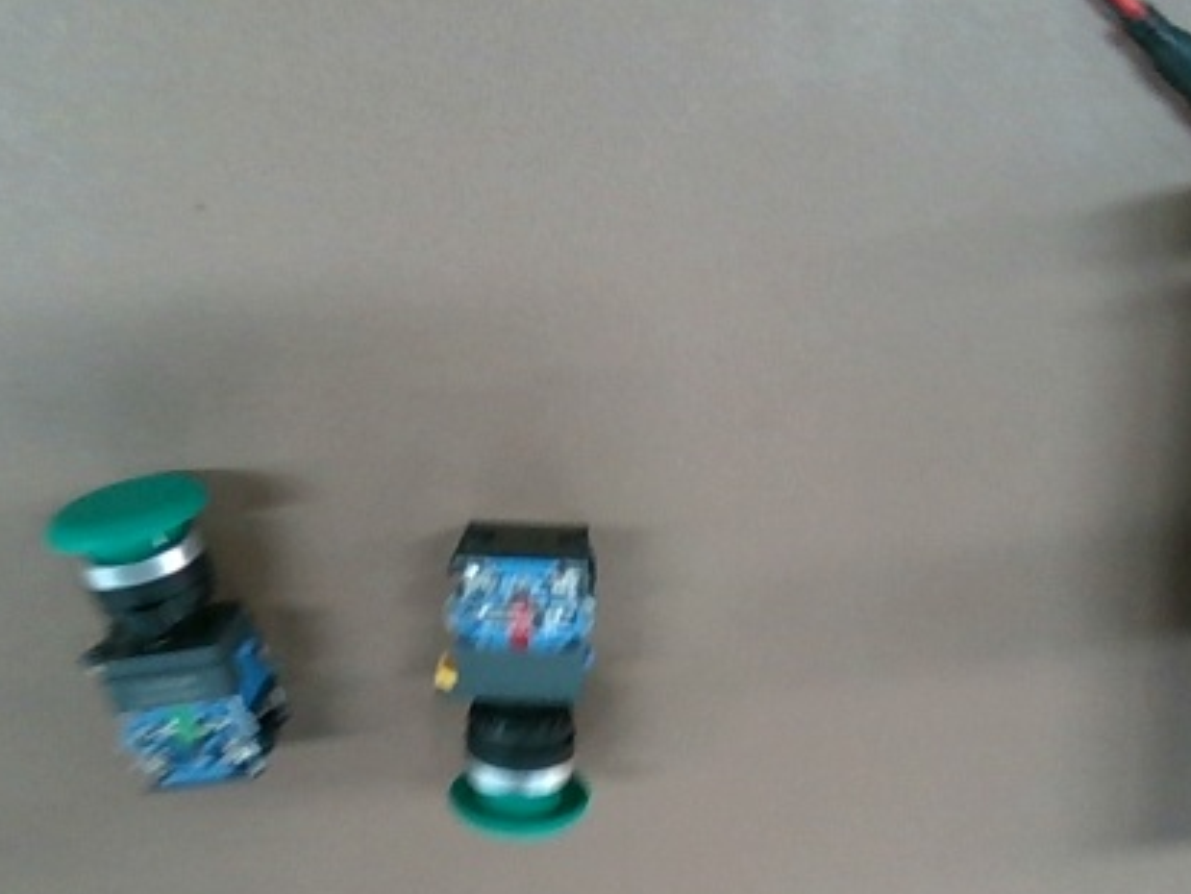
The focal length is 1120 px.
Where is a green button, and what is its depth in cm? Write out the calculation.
Pixel: (122, 523)
Opposite edges: (47, 542), (207, 502)
Size in pixels = sqrt((207 - 47)^2 + (542 - 502)^2) = 165 px
True size: about 3.7 cm
Depth = focal length * true size / size in pixels = 1120 * 3.7 / 165 = 25.1 cm
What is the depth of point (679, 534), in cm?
29.5
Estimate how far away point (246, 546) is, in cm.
29.7
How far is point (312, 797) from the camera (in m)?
0.328
